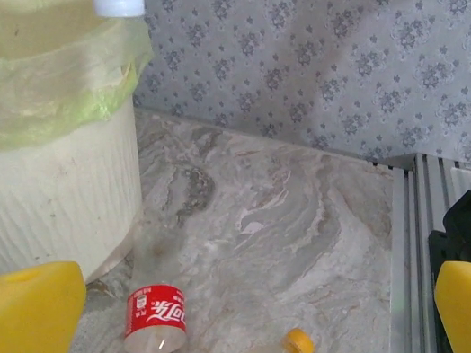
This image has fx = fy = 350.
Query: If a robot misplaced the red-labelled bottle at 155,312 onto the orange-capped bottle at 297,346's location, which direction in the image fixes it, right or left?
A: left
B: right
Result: A
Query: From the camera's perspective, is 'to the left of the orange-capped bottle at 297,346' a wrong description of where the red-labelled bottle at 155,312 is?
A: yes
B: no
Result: B
